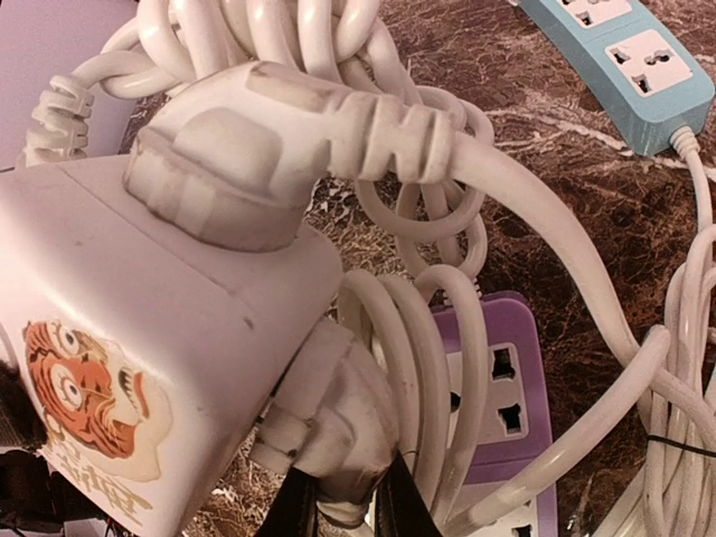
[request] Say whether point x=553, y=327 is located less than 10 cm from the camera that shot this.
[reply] nope
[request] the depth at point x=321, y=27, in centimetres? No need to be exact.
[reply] ~8 cm
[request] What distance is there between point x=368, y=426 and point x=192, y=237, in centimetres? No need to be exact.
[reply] ~4 cm
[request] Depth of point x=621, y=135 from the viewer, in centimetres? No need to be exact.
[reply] ~15 cm
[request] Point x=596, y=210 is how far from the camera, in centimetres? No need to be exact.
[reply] ~16 cm
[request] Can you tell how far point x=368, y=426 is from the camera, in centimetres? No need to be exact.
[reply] ~7 cm
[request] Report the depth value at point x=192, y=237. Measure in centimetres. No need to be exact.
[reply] ~6 cm
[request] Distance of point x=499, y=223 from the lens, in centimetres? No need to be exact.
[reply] ~18 cm
